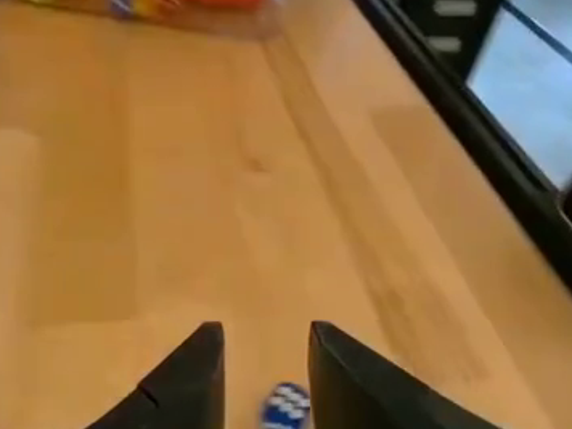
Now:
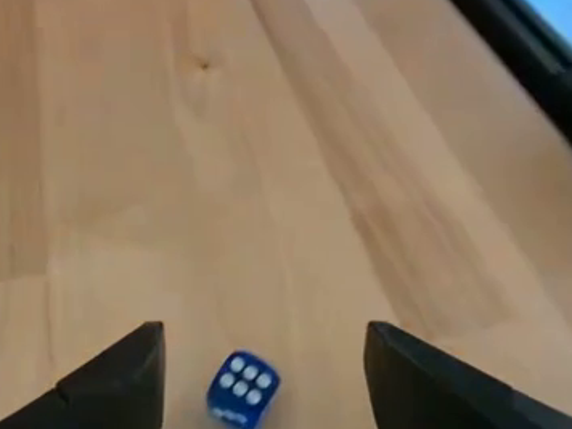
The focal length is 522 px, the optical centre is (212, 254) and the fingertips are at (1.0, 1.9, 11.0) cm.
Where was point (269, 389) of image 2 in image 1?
[307, 409]
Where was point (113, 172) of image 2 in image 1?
[189, 248]
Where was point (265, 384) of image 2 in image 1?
[305, 404]
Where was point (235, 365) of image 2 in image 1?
[282, 390]
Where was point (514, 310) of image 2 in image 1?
[488, 370]
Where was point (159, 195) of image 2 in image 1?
[224, 267]
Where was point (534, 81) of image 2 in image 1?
[513, 198]
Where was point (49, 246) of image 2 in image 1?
[142, 299]
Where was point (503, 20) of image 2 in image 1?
[491, 149]
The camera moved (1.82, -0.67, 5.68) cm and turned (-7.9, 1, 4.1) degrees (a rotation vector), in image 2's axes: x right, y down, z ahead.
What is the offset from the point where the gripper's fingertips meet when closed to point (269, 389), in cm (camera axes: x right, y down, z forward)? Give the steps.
Match in image 1: (307, 409)
Lens distortion: small
Corrected for the turn = (307, 409) rotated by (7.9, -1, -4.1) degrees = (303, 326)
Disparity in y = 326 - 389 = -63 px
Pixels from centre = 326 - 254 = 72 px
Depth = (focal length × move down - pixels from centre × move ahead) / disparity = (522 × (-0.67) - 72 × 5.68) / (-63) = (-349.74 - 408.96) / (-63) = -758.7 / (-63) = 12.0 cm
Right of the camera = (x - centre x) × depth / focal length = (269 - 212) × 12.0 / 522 = 1.3 cm
Down from the camera = (y - centre y) × depth / focal length = (389 - 254) × 12.0 / 522 = 3.1 cm
From the fingertips = (right, down, depth) - fingertips = (1.3, 3.1, 12.0) - (1.0, 1.9, 11.0) = (0.3, 1.2, 1.0) cm
Would closing now pinch that exact spot? maybe
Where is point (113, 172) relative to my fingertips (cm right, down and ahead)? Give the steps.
Match in image 1: (189, 248)
Lens distortion: small
Corrected for the turn = (189, 248) rotated by (7.9, -1, -4.1) degrees = (177, 177)
Disparity in x = 177 - 113 = 64 px
Pixels from centre = 177 - 212 = -35 px
Depth = (focal length × move right - pixels from centre × move ahead) / disparity = (522 × 1.82 - (-35) × 5.68) / 64 = (950.04 - (-198.8)) / 64 = 1148.84 / 64 = 18.0 cm
Right of the camera = (x - centre x) × depth / focal length = (113 - 212) × 18.0 / 522 = -3.4 cm
Down from the camera = (y - centre y) × depth / focal length = (172 - 254) × 18.0 / 522 = -2.8 cm
From the fingertips = (right, down, depth) - fingertips = (-3.4, -2.8, 18.0) - (1.0, 1.9, 11.0) = (-4.4, -4.7, 7.0) cm
Would closing now pinch that exact spot? no
